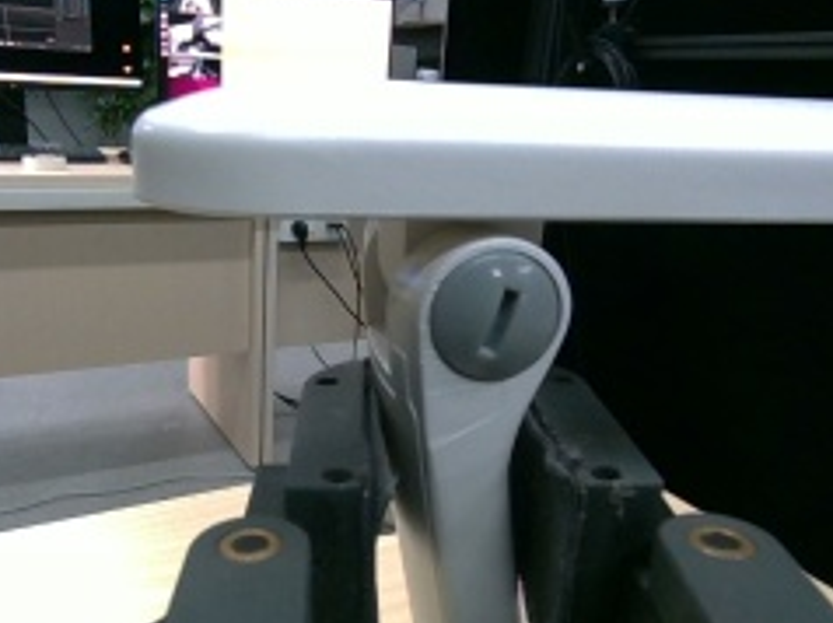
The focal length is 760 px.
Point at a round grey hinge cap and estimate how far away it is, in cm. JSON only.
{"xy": [495, 309], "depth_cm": 7.7}
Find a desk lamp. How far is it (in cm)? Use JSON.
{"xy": [460, 530], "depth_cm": 8.8}
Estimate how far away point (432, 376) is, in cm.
8.0
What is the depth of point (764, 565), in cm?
6.8
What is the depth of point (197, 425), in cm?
218.6
